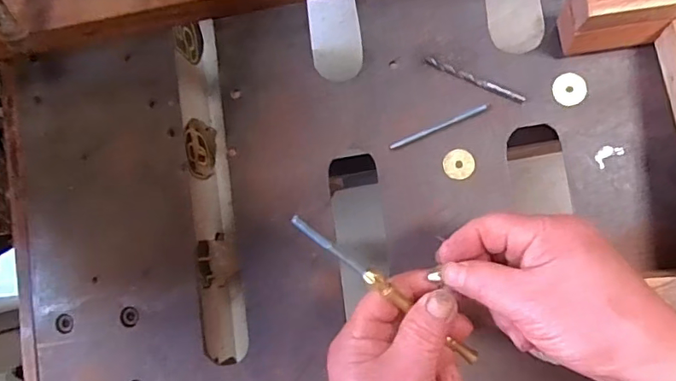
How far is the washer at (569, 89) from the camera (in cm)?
39.7
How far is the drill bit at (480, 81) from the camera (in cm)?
40.7
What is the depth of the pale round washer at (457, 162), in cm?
40.9
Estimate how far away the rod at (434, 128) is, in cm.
41.1
